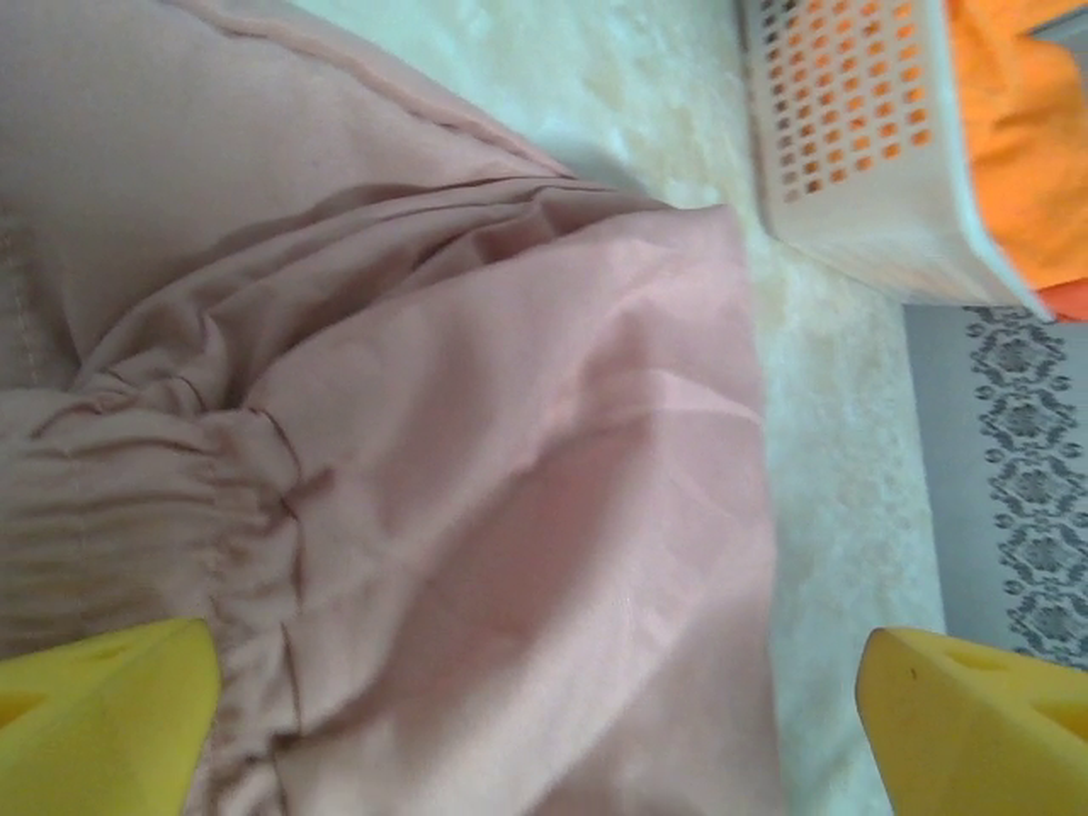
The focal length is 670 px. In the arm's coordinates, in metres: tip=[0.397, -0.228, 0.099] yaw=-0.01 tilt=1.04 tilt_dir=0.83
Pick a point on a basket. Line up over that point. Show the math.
Basket: at (850, 136)
Where the gripper would land: (255, 626)
Gap right in the picture ≈ 0.246 m
Gap up in the picture ≈ 0.226 m
Picture right, in the arm's axes = (cos(yaw), sin(yaw)) = (cos(-0.01), sin(-0.01)) = (1.000, -0.010)
Picture up, in the arm's axes = (-sin(yaw), cos(yaw)) = (0.010, 1.000)
Move = gap right × picture right + gap up × picture up = 0.246 × (1.000, -0.010) + 0.226 × (0.010, 1.000) = (0.248, 0.224) m
New position = tip + move = (0.397, -0.228) + (0.248, 0.224) = (0.645, -0.004) m
Length of the move = √(0.248² + 0.224²) = 0.334 m
Lined up to begin with (within 0.02 m)? 0.334 ≥ 0.02, so no
